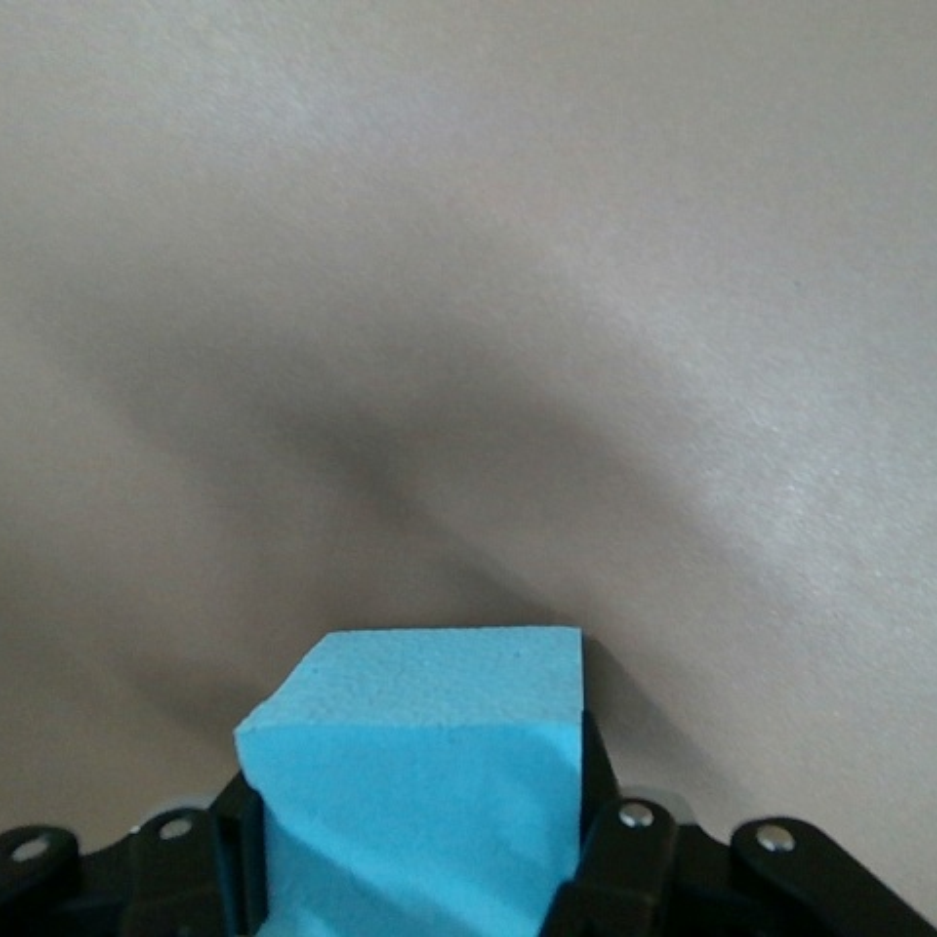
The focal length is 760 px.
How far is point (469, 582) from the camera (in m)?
0.175
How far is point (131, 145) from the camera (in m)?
0.182
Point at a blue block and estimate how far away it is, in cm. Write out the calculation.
Location: (414, 756)
Edges: (250, 781), (580, 781)
Apparent size = 580 − 250 = 330 px
True size ≈ 5.1 cm
Depth = focal length × true size ÷ apparent size = 760 × 5.1 ÷ 330 = 11.7 cm
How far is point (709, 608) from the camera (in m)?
0.167
